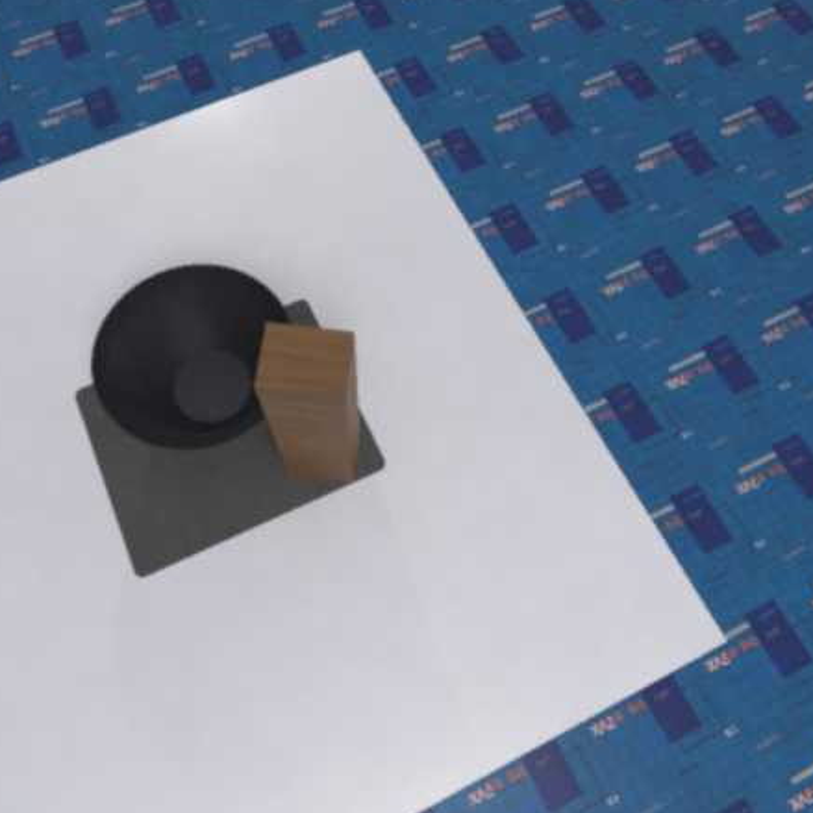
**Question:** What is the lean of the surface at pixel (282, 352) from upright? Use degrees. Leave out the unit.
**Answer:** 90

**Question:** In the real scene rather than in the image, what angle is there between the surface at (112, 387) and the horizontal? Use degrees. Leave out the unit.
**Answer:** 62

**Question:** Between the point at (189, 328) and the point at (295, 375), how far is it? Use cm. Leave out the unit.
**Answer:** 29.0

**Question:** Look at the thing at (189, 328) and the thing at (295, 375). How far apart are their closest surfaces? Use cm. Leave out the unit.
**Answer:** 0.6

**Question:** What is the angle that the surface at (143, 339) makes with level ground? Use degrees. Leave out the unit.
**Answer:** 56

